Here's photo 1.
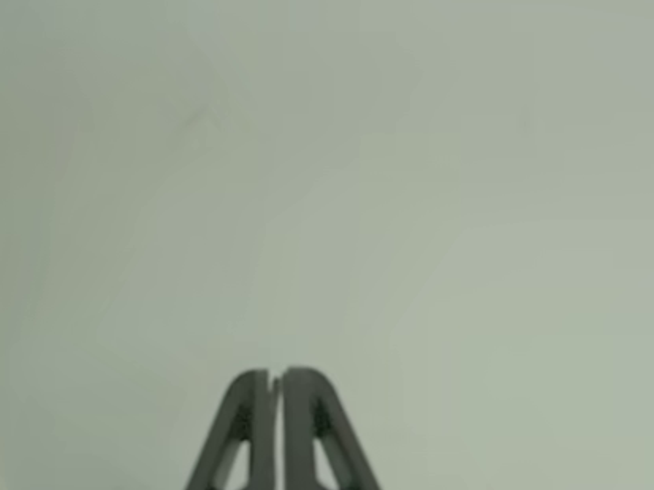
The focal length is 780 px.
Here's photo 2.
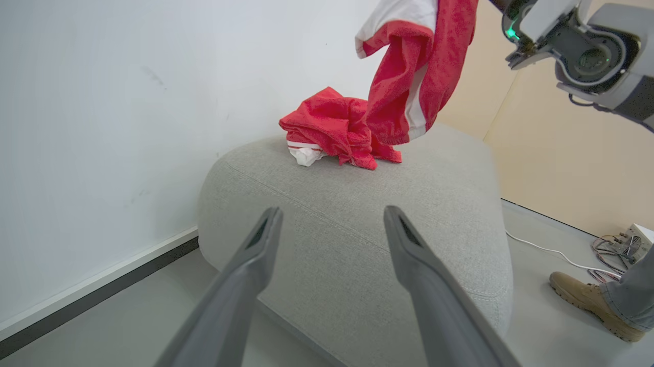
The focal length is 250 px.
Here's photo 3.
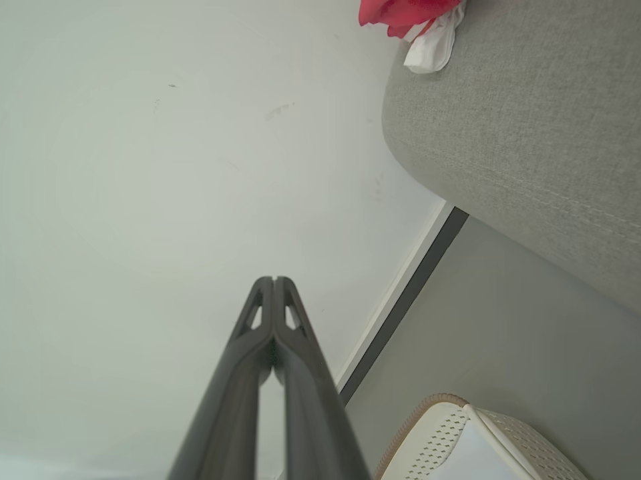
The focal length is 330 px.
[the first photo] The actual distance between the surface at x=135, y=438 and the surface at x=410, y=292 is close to 30.0 centimetres.
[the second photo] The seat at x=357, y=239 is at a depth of 35.5 centimetres.
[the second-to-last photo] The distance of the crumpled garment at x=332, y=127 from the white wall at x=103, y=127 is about 37.4 centimetres.
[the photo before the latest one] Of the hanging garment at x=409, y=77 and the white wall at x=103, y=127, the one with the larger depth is the white wall.
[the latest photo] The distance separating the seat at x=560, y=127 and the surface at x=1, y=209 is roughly 73.3 centimetres.
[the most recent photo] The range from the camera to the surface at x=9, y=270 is 52.2 centimetres.
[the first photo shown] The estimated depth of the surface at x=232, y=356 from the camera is 67.3 centimetres.
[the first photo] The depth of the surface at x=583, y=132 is 59.4 centimetres.
